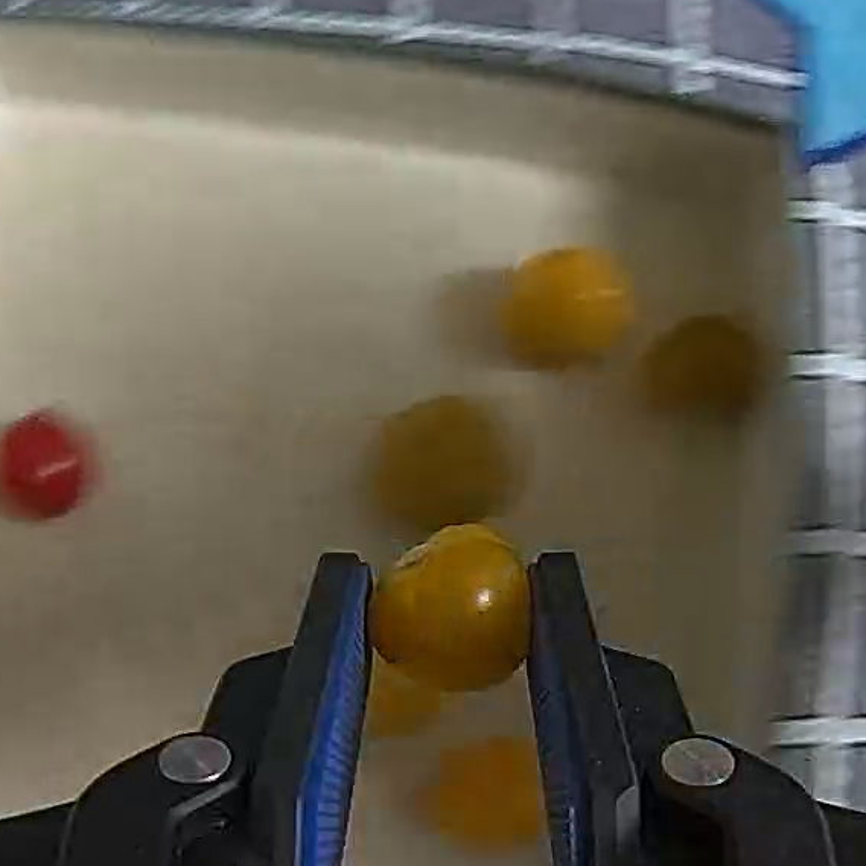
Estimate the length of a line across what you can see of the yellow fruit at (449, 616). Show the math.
Actual size ≈ 2.1 cm
Opposite edges: (449, 527), (449, 690)
Size in the image = 690 − 527 = 163 px
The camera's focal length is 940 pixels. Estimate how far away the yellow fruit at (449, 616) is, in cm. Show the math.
Distance = focal length × actual size / size in the image = 940 × 2.1 / 163 = 12.1 cm
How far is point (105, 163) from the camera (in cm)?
22.5
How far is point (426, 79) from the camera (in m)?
0.209
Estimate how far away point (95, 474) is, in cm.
19.4
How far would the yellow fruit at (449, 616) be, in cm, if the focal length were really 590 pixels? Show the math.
Distance = focal length × actual size / size in the image = 590 × 2.1 / 163 = 7.6 cm
